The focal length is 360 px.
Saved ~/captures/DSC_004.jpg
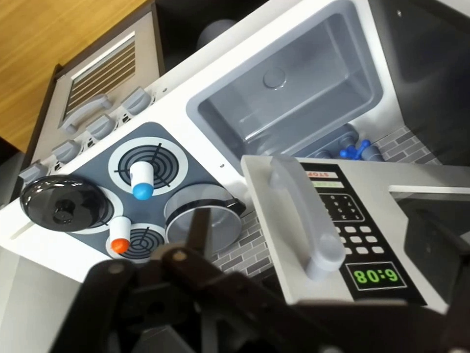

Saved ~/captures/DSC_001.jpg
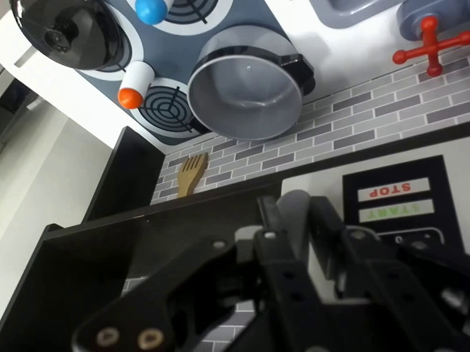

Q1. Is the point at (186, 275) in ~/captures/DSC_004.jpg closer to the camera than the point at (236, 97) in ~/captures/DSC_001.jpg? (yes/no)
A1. yes

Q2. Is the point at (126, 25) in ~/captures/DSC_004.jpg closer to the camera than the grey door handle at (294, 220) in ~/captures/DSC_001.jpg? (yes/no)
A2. no

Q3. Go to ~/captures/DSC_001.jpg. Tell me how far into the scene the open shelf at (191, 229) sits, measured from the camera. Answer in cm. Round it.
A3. 32cm

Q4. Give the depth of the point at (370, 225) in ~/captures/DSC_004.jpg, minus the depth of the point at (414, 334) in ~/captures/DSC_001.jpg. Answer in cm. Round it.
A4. 19cm

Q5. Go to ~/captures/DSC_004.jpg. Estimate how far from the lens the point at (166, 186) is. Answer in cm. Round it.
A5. 59cm

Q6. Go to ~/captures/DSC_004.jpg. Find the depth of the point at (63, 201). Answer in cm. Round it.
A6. 55cm

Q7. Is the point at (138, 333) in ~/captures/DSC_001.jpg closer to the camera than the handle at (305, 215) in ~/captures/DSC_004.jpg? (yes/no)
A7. yes

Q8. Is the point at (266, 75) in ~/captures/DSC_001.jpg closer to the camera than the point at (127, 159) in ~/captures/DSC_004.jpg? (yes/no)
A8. yes

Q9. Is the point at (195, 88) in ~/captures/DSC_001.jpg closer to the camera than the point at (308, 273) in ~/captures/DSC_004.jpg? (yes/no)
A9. no

